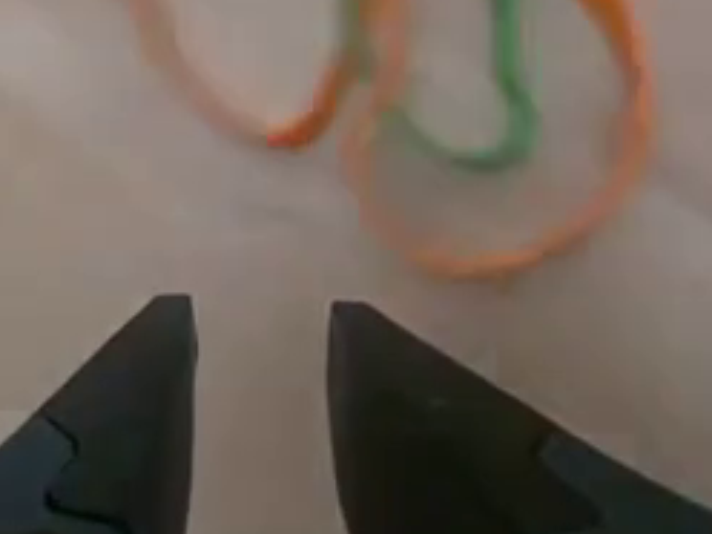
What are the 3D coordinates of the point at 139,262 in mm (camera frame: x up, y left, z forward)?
(1, 37, 157)

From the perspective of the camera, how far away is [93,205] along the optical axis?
15.8 centimetres

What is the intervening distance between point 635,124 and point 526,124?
0.015 metres

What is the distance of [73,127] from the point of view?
0.157 metres

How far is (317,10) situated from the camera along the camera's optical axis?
0.150 m

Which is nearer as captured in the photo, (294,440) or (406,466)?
(406,466)

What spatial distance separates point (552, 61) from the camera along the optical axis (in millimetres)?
146

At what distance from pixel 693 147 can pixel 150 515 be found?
0.103m

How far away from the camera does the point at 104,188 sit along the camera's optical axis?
15.7cm

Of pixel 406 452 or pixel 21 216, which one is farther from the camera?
pixel 21 216

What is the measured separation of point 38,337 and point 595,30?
10.4cm

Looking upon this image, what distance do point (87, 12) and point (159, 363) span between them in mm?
94

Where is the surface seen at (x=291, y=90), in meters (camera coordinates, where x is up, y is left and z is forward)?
(0.029, 0.011, 0.152)

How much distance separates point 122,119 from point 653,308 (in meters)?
0.088

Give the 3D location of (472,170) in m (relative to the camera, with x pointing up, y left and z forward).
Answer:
(0.015, -0.017, 0.148)

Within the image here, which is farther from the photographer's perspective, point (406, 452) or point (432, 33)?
point (432, 33)

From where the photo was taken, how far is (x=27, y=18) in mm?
158

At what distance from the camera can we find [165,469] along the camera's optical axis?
76 millimetres

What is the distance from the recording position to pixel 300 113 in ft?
0.497

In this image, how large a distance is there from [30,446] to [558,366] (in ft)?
0.316

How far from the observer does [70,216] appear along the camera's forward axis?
158 millimetres
